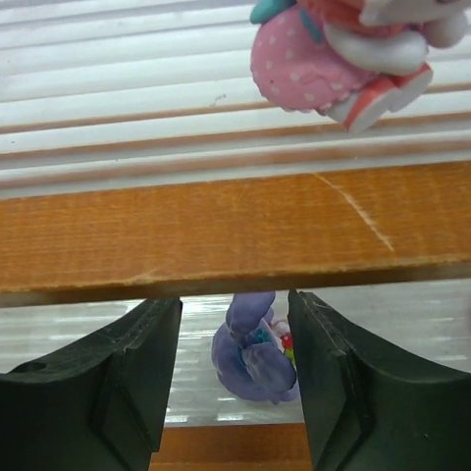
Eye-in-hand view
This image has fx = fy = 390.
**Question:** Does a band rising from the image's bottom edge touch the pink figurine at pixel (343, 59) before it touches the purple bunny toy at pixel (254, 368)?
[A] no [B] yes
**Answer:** A

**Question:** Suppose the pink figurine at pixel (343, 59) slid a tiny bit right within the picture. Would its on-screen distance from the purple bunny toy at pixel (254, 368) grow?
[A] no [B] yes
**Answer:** B

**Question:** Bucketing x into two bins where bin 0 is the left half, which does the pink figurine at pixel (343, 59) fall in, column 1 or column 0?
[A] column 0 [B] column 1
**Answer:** B

